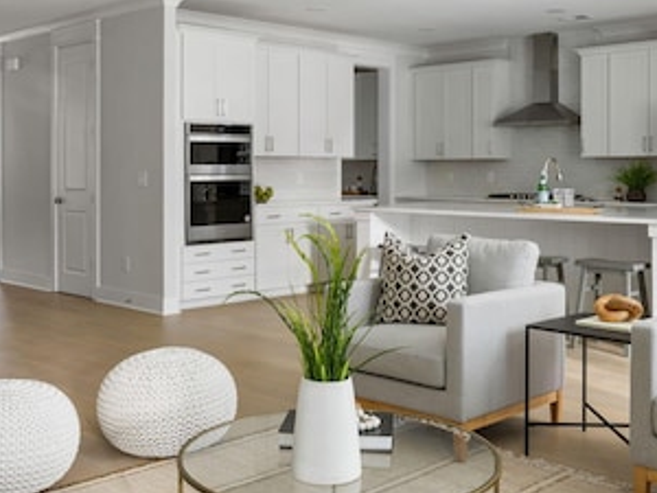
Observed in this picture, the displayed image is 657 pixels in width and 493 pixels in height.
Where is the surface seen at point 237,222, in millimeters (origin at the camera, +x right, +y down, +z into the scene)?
(-788, -213, 7640)

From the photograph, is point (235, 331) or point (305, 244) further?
point (305, 244)

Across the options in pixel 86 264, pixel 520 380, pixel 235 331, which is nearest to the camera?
pixel 520 380

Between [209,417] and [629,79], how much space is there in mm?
5825

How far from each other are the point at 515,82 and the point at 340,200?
7.13 ft

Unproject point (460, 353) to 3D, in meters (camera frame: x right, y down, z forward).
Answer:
(0.51, 0.41, 3.47)

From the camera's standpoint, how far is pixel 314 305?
7.45 feet

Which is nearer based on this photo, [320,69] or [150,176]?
[150,176]

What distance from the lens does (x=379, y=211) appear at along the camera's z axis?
268 inches

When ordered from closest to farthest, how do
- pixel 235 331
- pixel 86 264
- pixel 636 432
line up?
pixel 636 432, pixel 235 331, pixel 86 264

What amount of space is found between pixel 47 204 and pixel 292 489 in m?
6.95

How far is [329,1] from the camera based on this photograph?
278 inches

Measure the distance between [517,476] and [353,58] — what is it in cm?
635

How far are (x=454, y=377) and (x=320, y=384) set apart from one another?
4.43 feet

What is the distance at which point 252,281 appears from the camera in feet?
25.8

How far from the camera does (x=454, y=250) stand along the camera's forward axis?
405 centimetres

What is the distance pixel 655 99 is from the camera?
7.83m

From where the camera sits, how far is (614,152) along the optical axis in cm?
811

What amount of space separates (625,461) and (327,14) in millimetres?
5133

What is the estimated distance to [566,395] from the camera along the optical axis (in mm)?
4491

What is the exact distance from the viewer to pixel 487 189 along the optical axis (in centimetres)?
946

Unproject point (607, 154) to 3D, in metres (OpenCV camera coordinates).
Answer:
(2.57, -0.85, 8.17)
